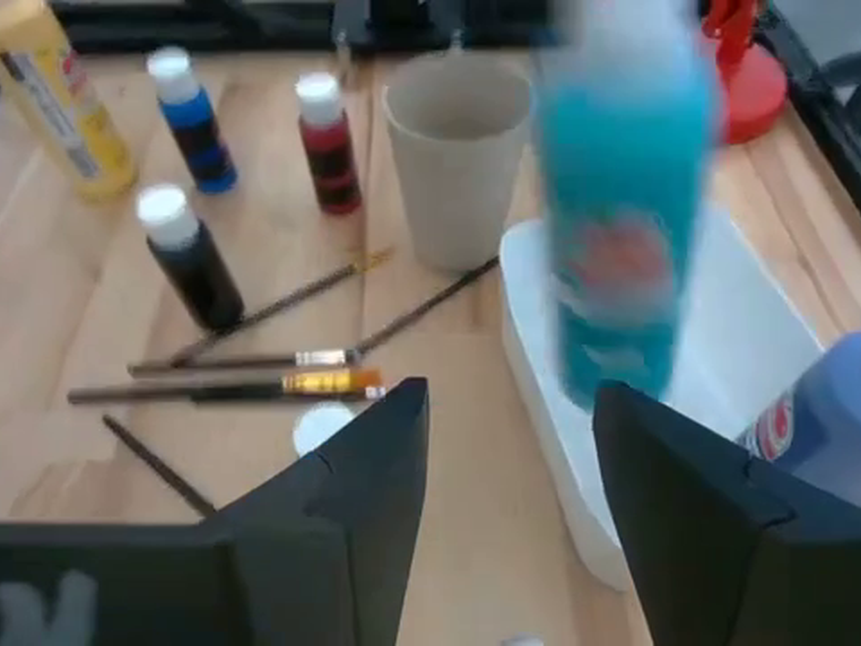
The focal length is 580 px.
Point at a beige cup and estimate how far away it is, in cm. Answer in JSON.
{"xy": [458, 97], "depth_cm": 36.1}
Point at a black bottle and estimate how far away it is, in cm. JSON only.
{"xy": [182, 244], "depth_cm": 31.6}
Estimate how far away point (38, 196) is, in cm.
44.5
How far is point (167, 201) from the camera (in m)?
0.307
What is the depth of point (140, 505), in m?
0.314
